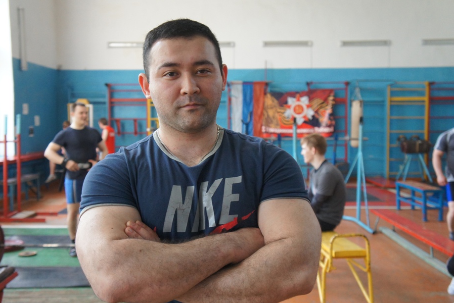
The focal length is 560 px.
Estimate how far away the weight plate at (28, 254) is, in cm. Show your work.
Opposite edges: (18, 254), (37, 253)
Actual span ≈ 21.0 cm
Span in pixels = √((37 − 18)² + (254 − 253)²) = 19 px
Distance from the camera = focal length × actual span / span in pixels = 560 × 21.0 / 19 = 618.9 cm
